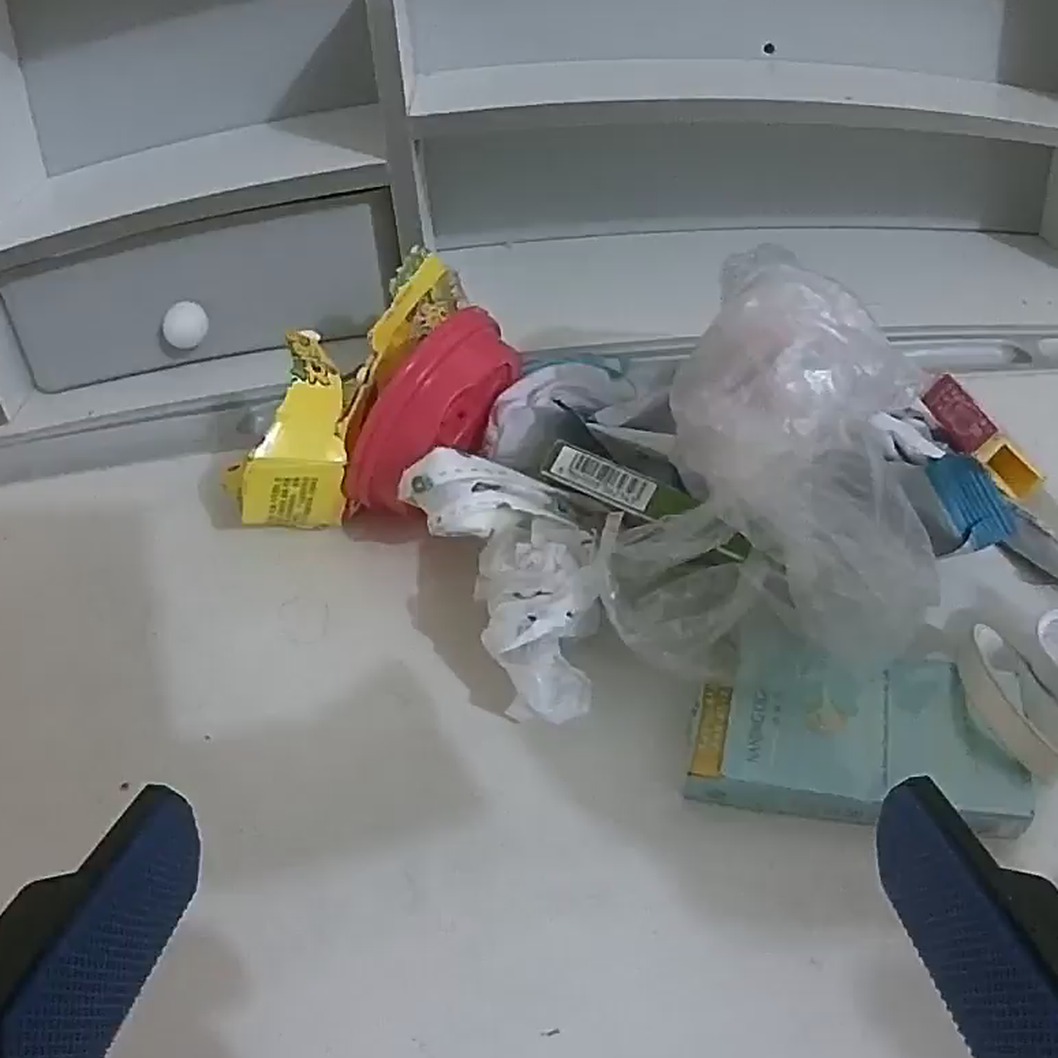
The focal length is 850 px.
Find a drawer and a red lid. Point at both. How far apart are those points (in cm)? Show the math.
Drawer: at (317, 262), depth ~ 39.9 cm
Red lid: at (438, 397), depth ~ 28.8 cm
Gap in the image plane ~ 12.0 cm
Depth gap = 39.9 - 28.8 = 11.1 cm
Total distance = sqrt(gap in the image plane**2 + depth gap**2) = sqrt(12.0**2 + 11.1**2) = 16.3 cm
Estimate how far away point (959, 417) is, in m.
0.305
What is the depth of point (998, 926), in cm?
7.3
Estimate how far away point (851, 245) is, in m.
0.515
